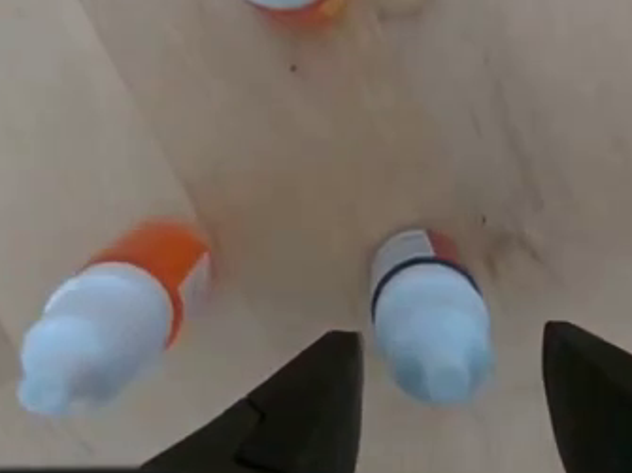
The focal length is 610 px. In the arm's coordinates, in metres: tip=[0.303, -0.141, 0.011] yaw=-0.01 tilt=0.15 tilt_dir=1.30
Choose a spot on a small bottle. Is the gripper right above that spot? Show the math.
Small bottle: at (429, 313)
Going straight down, the gripper lands at: (455, 344)
Gap right in the picture ≈ -0.007 m
Gap up in the picture ≈ 0.013 m
Picture right, in the arm's axes = (cos(yaw), sin(yaw)) = (cos(-0.01), sin(-0.01)) = (1.000, -0.010)
Picture up, in the arm's axes = (-sin(yaw), cos(yaw)) = (0.010, 1.000)
Move = gap right × picture right + gap up × picture up = -0.007 × (1.000, -0.010) + 0.013 × (0.010, 1.000) = (-0.007, 0.013) m
Goal = tip + move = (0.303, -0.141) + (-0.007, 0.013) = (0.296, -0.128) m
Distance to move = √((-0.007)² + 0.013²) = 0.015 m
Lined up (within 0.02 m)? 0.015 < 0.02, so yes
